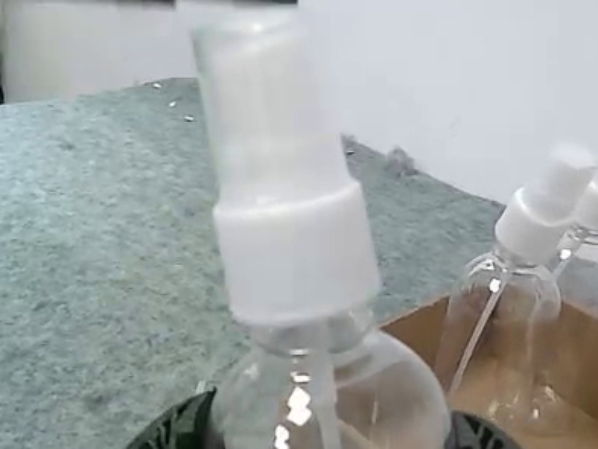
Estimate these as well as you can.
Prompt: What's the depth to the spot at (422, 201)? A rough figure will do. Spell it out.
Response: fifty-five centimetres

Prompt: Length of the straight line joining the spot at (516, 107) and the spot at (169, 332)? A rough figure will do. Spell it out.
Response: thirty-two centimetres

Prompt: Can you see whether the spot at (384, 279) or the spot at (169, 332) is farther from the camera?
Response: the spot at (384, 279)

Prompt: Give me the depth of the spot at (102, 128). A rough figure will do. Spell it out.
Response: sixty-two centimetres

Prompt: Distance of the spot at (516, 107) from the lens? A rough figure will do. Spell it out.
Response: fifty-two centimetres

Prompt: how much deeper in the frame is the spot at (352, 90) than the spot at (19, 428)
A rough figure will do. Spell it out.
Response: thirty-five centimetres

